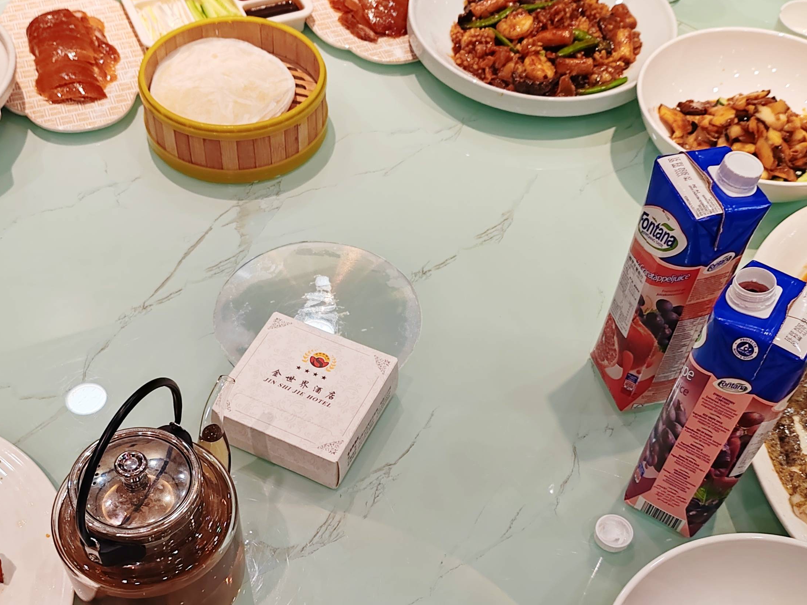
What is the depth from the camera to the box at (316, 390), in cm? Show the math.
Edges: (234, 367), (373, 427)
Real size across the view ≈ 13.7 cm
Apparent size = √((373 − 234)² + (427 − 367)²) = 151 px
Focal length ≈ 1040 px
Depth = focal length × real size / apparent size = 1040 × 13.7 / 151 = 94.4 cm
